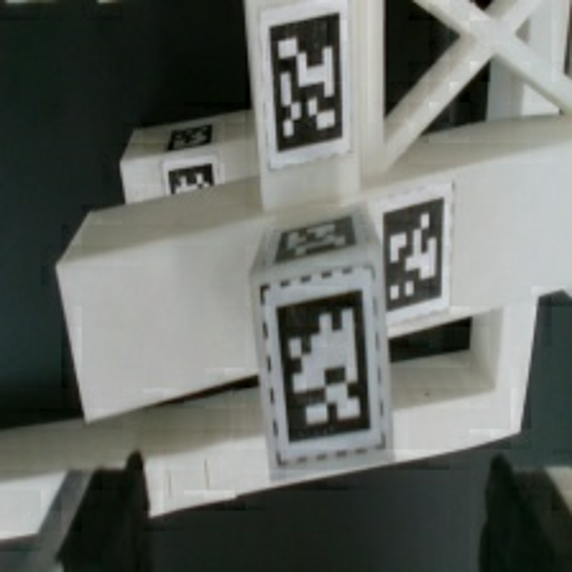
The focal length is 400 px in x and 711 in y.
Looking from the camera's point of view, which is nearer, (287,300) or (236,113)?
(287,300)

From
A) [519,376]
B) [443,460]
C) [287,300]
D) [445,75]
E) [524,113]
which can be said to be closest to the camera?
[287,300]

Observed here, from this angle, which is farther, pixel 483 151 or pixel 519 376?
pixel 519 376

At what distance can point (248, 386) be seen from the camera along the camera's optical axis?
239 millimetres

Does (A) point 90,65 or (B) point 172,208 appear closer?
(B) point 172,208

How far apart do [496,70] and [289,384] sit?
17.7 cm

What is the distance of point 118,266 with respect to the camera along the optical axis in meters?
0.119

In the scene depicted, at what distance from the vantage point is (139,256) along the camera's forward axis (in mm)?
119

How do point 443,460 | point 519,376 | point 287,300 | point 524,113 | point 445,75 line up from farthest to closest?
point 443,460
point 519,376
point 524,113
point 445,75
point 287,300

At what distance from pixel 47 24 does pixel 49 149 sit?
1.35 inches

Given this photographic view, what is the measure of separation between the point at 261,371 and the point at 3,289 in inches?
7.49

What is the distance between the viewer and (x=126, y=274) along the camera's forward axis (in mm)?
120

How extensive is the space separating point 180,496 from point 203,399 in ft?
0.104

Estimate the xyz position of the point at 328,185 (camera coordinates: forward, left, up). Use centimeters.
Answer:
(12.5, -1.2, 1.7)

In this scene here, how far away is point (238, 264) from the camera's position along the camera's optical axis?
0.125 meters

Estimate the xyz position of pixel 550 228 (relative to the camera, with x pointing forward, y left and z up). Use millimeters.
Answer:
(141, -91, 10)

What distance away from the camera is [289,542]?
27.6cm

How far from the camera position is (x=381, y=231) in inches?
5.17

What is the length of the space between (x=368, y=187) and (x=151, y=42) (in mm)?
128

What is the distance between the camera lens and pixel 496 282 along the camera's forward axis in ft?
0.466

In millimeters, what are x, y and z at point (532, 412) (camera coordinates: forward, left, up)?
(278, -166, -51)

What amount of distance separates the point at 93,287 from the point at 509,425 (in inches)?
8.95

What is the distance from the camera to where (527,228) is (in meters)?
0.140
